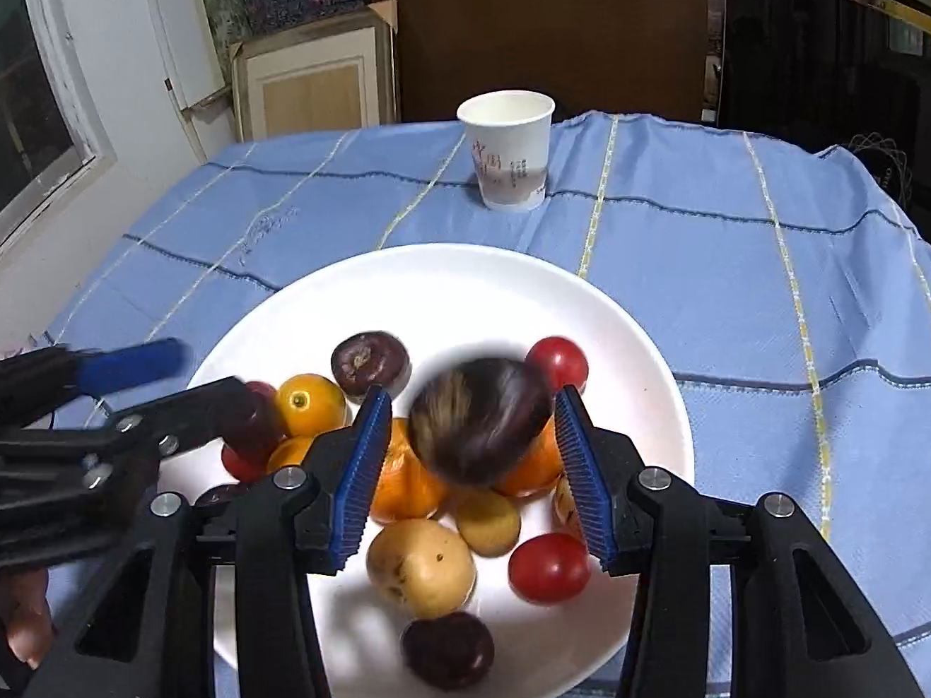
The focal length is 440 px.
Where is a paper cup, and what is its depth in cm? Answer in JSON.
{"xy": [509, 150], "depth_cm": 30.2}
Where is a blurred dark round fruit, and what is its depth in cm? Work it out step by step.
Location: (478, 423)
Edge pixels: (430, 378), (527, 450)
Span in the image = √((527 - 430)² + (450 - 378)²) = 121 px
Physical span ≈ 3.2 cm
Depth = focal length · physical span / span in the image = 440 · 3.2 / 121 = 11.6 cm
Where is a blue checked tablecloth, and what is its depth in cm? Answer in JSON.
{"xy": [790, 264], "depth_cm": 26.4}
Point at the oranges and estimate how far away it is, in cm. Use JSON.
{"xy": [402, 483], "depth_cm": 15.4}
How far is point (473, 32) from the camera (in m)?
1.008
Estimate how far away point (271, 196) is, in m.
0.427
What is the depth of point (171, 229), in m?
0.410
